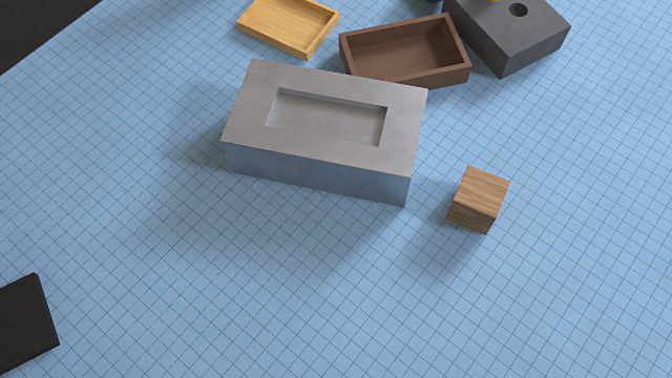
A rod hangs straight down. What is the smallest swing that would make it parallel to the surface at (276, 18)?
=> 90 deg
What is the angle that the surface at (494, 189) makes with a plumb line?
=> 90 deg
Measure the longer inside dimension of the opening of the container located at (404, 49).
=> 9.9 centimetres
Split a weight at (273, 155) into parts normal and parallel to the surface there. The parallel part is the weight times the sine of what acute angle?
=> 89 deg
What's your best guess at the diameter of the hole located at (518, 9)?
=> 1.8 centimetres
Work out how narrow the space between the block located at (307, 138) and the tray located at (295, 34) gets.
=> 4.9 centimetres
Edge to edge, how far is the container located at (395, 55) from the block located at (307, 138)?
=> 0.8 centimetres
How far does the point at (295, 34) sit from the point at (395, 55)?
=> 10.3 centimetres
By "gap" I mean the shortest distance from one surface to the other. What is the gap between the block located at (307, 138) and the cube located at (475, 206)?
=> 3.5 centimetres
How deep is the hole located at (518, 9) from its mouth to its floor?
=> 0.9 centimetres
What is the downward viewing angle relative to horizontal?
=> 63 deg
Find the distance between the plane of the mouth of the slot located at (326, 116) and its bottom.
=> 0.7 centimetres
